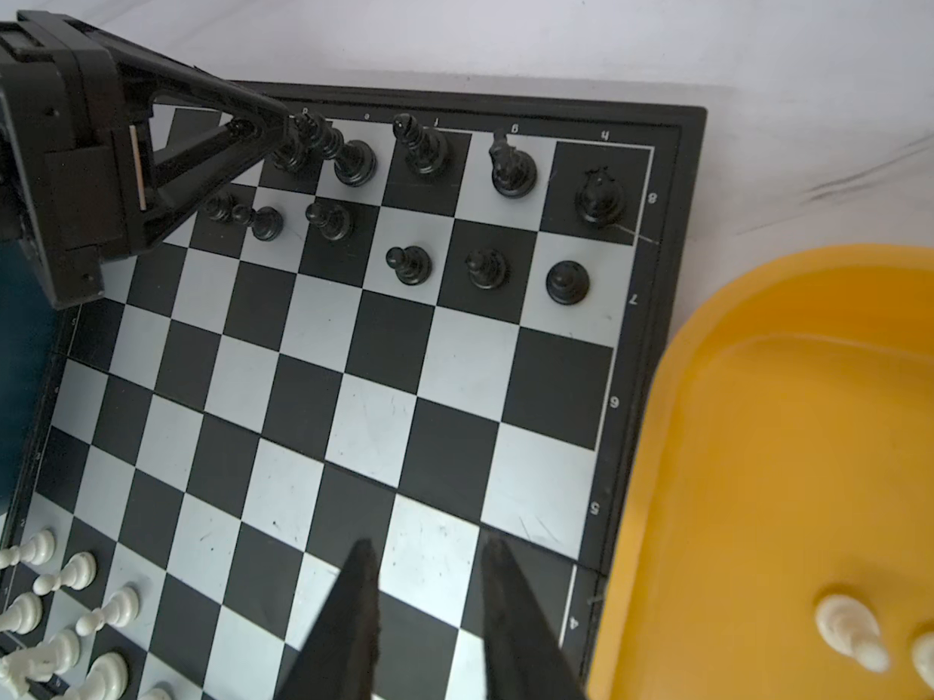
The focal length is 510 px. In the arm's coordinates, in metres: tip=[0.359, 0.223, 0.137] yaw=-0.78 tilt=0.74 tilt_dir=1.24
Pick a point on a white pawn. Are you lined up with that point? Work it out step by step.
White pawn: at (847, 624)
Spot straight below the gripper: (521, 473)
Gap right in the image ≈ 0.097 m
Gap up in the image ≈ -0.037 m
Image right, in the arm's axes = (cos(yaw), sin(yaw)) = (cos(-0.78), sin(-0.78)) = (0.711, -0.703)
Image up, in the arm's axes = (-sin(yaw), cos(yaw)) = (0.703, 0.711)
Move = gap right × image right + gap up × image up = 0.097 × (0.711, -0.703) + (-0.037) × (0.703, 0.711) = (0.043, -0.094) m
Goal = tip + move = (0.359, 0.223) + (0.043, -0.094) = (0.402, 0.129) m
Distance to move = √(0.043² + (-0.094)²) = 0.103 m
Lined up (within 0.02 m)? 0.103 ≥ 0.02, so no
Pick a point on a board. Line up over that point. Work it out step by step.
Board: at (294, 404)
Spot straight below the gripper: (521, 473)
Gap right in the image ≈ -0.102 m
Gap up in the image ≈ 0.022 m
Image right, in the arm's axes = (cos(yaw), sin(yaw)) = (cos(-0.78), sin(-0.78)) = (0.711, -0.703)
Image up, in the arm's axes = (-sin(yaw), cos(yaw)) = (0.703, 0.711)
Move = gap right × image right + gap up × image up = -0.102 × (0.711, -0.703) + 0.022 × (0.703, 0.711) = (-0.057, 0.087) m
Goal = tip + move = (0.359, 0.223) + (-0.057, 0.087) = (0.302, 0.310) m
Distance to move = √((-0.057)² + 0.087²) = 0.104 m
Lined up already (within 0.02 m)? 0.104 ≥ 0.02, so no
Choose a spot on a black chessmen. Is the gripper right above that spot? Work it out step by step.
Black chessmen: at (410, 262)
Spot straight below the gripper: (521, 473)
Gap right in the image ≈ -0.041 m
Gap up in the image ≈ 0.077 m
Image right, in the arm's axes = (cos(yaw), sin(yaw)) = (cos(-0.78), sin(-0.78)) = (0.711, -0.703)
Image up, in the arm's axes = (-sin(yaw), cos(yaw)) = (0.703, 0.711)
Move = gap right × image right + gap up × image up = -0.041 × (0.711, -0.703) + 0.077 × (0.703, 0.711) = (0.025, 0.084) m
Goal = tip + move = (0.359, 0.223) + (0.025, 0.084) = (0.384, 0.307) m
Distance to move = √(0.025² + 0.084²) = 0.088 m
Lined up (within 0.02 m)? 0.088 ≥ 0.02, so no
